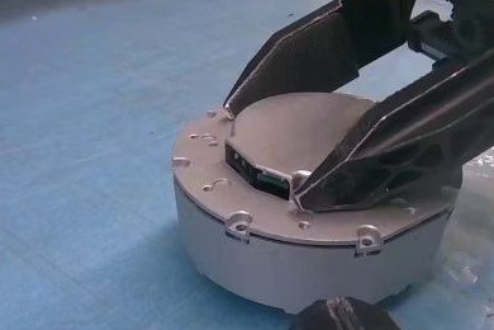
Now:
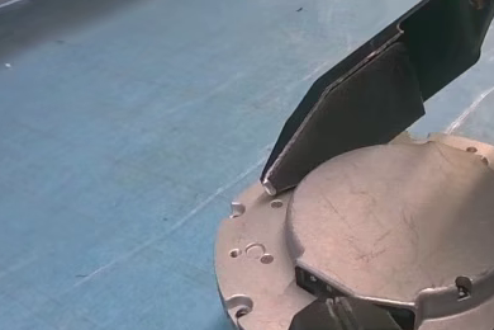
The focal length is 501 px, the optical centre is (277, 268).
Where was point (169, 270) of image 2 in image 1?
[149, 161]
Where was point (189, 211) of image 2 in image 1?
[171, 130]
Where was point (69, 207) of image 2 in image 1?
[76, 116]
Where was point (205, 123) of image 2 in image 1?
[195, 79]
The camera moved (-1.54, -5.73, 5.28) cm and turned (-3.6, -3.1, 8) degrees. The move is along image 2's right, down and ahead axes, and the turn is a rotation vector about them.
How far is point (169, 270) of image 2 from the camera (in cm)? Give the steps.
In image 1: (149, 161)
Lens distortion: small
Corrected for the turn = (149, 161) rotated by (3.6, 3.1, -8) degrees = (160, 146)
Parallax in y = 146 - 270 = -124 px
Pixels from centre = 146 - 268 = -122 px
Depth = (focal length * move down - pixels from centre * move ahead) / parallax = (501 * (-5.73) - (-122) * 5.28) / (-124) = (-2870.73 - (-644.16)) / (-124) = -2226.57 / (-124) = 18.0 cm
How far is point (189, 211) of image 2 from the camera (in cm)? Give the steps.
In image 1: (171, 130)
Lens distortion: small
Corrected for the turn = (171, 130) rotated by (3.6, 3.1, -8) degrees = (177, 112)
Parallax in y = 112 - 211 = -99 px
Pixels from centre = 112 - 268 = -156 px
Depth = (focal length * move down - pixels from centre * move ahead) / parallax = (501 * (-5.73) - (-156) * 5.28) / (-99) = (-2870.73 - (-823.68)) / (-99) = -2047.05 / (-99) = 20.7 cm
